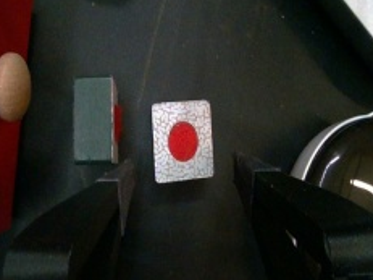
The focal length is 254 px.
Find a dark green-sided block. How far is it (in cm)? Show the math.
Pixel: (96, 117)
Edges: (73, 119), (113, 119)
Apparent span = 113 - 73 = 40 px
Real span: about 2.2 cm
Depth = focal length * real span / apparent span = 254 * 2.2 / 40 = 14.0 cm
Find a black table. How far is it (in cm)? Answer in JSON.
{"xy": [270, 65], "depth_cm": 19.0}
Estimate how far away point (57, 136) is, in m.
0.168
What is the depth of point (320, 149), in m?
0.152
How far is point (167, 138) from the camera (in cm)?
15.0
